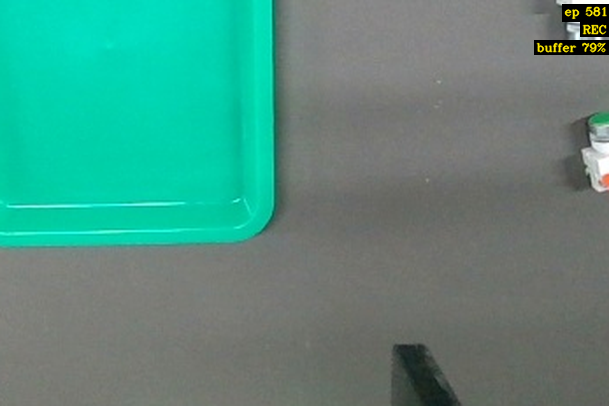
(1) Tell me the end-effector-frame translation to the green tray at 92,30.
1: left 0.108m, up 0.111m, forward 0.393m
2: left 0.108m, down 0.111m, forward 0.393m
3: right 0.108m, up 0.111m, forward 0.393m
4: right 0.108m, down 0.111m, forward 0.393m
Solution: 1
